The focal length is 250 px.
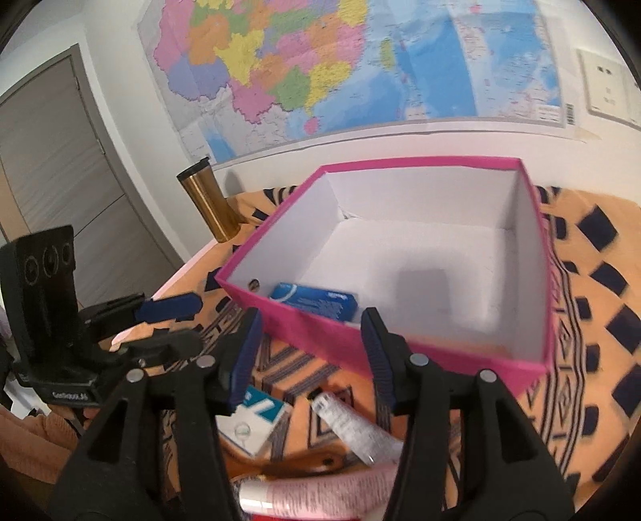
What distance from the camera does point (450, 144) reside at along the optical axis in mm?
283

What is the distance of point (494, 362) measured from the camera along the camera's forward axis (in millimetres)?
89

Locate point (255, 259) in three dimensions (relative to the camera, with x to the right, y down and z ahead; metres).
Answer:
(-0.067, 0.009, 0.292)

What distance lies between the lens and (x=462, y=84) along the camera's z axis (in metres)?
0.215

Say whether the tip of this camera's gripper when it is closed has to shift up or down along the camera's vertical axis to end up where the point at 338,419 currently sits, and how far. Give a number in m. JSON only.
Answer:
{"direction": "down", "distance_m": 0.105}

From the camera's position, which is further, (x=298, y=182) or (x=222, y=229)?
(x=222, y=229)

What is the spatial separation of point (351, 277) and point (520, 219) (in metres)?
0.233

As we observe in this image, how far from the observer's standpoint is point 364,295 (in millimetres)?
289

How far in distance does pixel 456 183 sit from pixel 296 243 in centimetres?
23.2

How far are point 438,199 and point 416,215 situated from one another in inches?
1.86

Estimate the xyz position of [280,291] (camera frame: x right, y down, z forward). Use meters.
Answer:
(-0.039, 0.050, 0.312)

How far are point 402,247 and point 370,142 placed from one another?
0.174 meters

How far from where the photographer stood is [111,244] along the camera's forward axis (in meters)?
1.055

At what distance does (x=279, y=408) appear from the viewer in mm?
197

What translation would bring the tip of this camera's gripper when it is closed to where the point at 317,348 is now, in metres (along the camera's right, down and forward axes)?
(0.004, 0.054, 0.091)

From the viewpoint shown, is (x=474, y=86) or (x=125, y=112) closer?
(x=474, y=86)

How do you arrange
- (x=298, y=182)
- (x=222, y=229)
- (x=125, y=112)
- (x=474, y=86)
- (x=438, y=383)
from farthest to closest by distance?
(x=125, y=112) → (x=222, y=229) → (x=298, y=182) → (x=474, y=86) → (x=438, y=383)

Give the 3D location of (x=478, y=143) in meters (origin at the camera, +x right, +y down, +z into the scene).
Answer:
(0.228, -0.147, 0.255)

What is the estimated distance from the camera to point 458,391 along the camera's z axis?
2.37 inches

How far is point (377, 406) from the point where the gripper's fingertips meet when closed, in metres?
0.130

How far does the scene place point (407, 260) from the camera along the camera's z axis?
11.86 inches

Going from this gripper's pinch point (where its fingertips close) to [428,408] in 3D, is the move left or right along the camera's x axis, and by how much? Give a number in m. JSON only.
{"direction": "right", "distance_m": 0.032}

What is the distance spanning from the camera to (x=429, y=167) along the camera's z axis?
275mm

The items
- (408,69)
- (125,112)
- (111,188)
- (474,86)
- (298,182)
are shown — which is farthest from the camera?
(111,188)

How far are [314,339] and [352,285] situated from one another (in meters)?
0.126

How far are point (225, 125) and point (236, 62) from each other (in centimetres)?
17.1

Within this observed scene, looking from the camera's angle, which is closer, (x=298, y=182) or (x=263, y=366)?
(x=263, y=366)
